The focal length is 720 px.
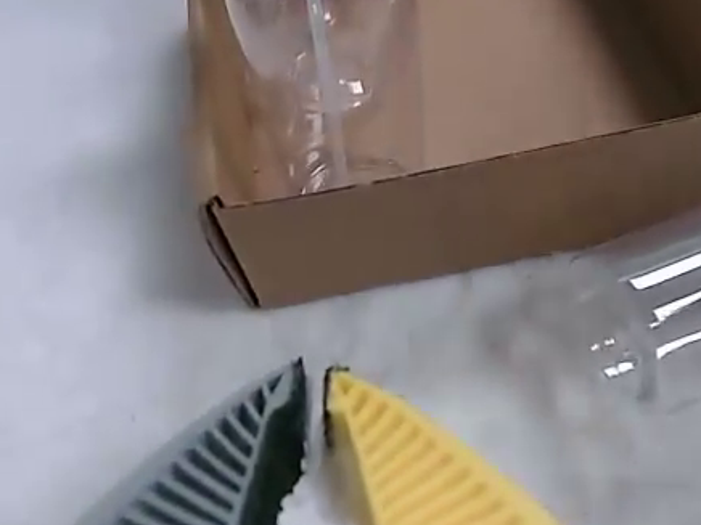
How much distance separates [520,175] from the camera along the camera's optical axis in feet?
0.669

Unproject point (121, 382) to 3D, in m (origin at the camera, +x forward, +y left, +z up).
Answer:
(0.225, 0.070, -0.037)

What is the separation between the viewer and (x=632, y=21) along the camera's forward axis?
0.969 feet

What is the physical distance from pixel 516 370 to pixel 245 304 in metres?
0.088

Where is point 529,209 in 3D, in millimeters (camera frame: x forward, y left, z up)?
(217, -54, 16)

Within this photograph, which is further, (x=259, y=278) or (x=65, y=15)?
(x=65, y=15)

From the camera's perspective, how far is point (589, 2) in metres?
0.305

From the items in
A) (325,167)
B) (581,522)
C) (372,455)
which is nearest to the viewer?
(372,455)

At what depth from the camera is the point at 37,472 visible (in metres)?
0.213

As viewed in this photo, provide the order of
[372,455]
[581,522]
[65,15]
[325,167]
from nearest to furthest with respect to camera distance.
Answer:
[372,455] → [581,522] → [325,167] → [65,15]

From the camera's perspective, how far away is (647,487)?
0.628 feet

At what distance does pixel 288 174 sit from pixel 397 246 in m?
0.059

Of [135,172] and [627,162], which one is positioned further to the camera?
[135,172]

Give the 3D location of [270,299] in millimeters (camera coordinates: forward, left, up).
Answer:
(233, 25, -12)

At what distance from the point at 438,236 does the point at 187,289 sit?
0.279 ft

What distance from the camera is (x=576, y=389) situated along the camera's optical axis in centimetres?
20.8

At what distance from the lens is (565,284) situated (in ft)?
0.743

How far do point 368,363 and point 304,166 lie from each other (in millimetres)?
74

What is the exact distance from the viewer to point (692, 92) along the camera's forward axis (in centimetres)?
26.2

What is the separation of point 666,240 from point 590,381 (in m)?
0.055

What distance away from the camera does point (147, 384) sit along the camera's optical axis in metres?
0.223

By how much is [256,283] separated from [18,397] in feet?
0.267

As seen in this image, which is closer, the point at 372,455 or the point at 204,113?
the point at 372,455
